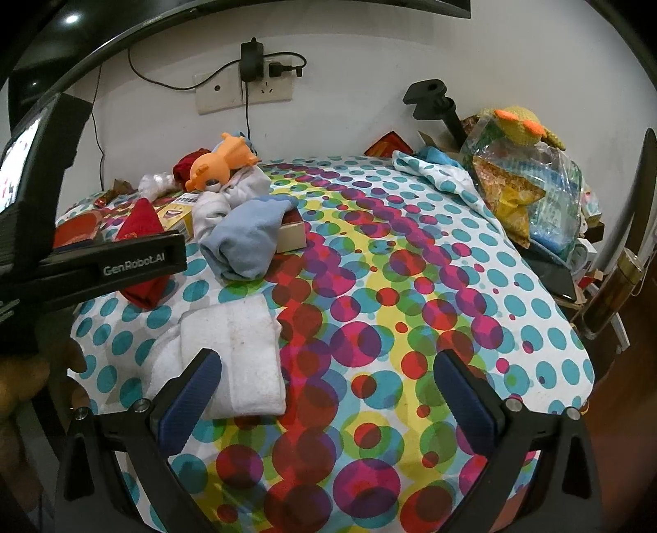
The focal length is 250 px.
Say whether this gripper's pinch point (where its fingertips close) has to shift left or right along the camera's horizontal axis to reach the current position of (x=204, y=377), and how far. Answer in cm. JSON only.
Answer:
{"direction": "left", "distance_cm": 5.2}

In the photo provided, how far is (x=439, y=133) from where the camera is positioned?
41.5 cm

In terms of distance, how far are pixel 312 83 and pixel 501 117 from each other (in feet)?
1.079

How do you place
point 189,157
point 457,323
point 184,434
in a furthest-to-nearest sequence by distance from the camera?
point 189,157 > point 457,323 > point 184,434

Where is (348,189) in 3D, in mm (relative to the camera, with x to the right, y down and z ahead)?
(28, -120, 325)

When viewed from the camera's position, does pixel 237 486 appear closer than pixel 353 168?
Yes

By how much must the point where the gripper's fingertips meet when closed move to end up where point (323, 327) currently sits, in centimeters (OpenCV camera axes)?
(-0.4, -0.3, 4.0)

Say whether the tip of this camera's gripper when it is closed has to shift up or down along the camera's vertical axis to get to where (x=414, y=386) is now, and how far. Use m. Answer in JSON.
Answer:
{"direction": "down", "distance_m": 0.028}

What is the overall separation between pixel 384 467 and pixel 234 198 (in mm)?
270

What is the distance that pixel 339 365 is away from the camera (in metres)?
0.148

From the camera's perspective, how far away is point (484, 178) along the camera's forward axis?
0.285 meters

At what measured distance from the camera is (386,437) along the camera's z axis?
4.50 inches

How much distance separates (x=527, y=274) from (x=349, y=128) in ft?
1.237

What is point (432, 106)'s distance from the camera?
1.099 ft

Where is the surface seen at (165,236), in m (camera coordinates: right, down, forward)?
(-0.083, -0.022, 0.109)

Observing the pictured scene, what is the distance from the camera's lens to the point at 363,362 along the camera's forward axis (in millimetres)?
149

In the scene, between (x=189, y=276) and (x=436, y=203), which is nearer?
(x=189, y=276)

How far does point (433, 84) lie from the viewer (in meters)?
0.293

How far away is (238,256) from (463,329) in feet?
0.570

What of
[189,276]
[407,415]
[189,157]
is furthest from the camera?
[189,157]

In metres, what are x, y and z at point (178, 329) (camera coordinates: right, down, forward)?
(-0.082, 0.028, 0.121)

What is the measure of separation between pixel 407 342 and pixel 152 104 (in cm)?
55.0

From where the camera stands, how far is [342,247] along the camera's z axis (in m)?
0.233

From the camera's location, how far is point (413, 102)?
12.98 inches

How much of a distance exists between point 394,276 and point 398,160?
27.2 cm

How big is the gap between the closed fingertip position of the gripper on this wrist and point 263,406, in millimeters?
46

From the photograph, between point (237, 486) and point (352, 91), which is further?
point (352, 91)
